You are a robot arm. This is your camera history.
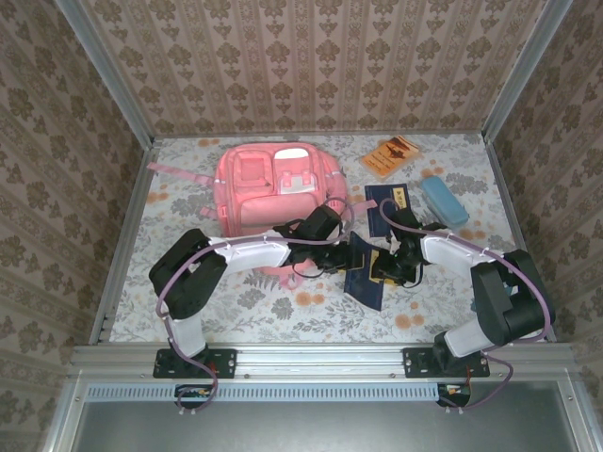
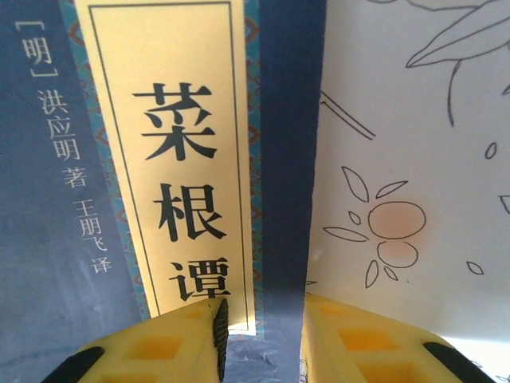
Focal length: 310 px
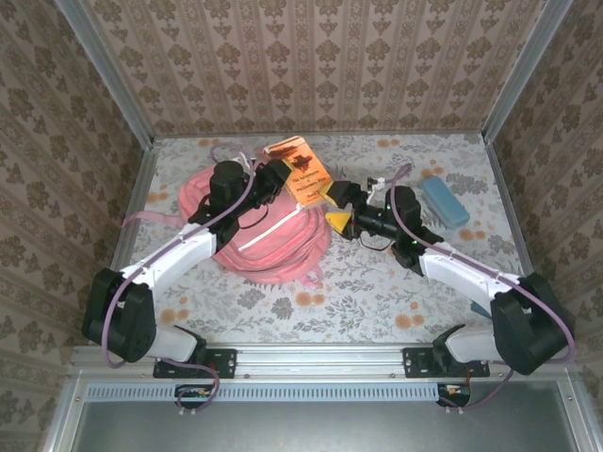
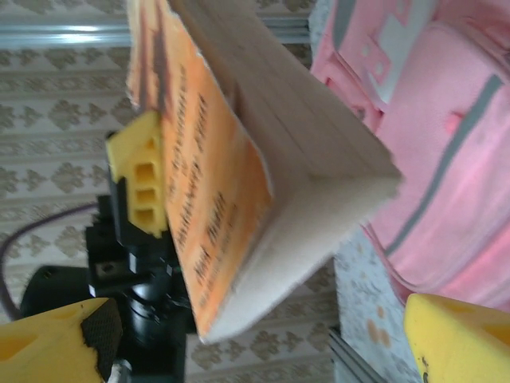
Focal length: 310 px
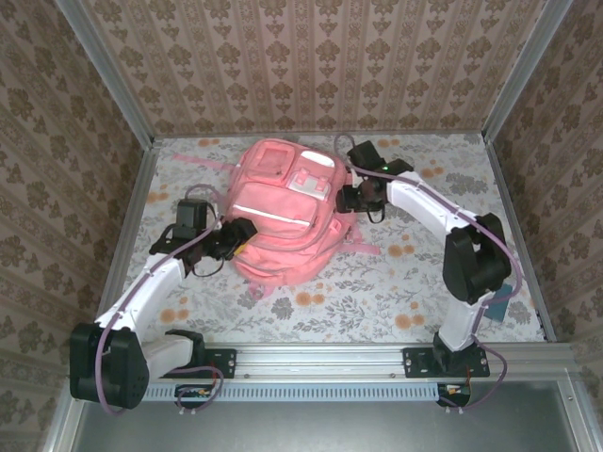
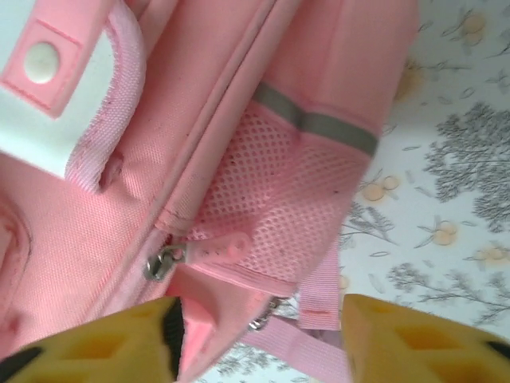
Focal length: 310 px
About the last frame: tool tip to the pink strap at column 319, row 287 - 12 cm
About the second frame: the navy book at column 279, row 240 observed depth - 8 cm
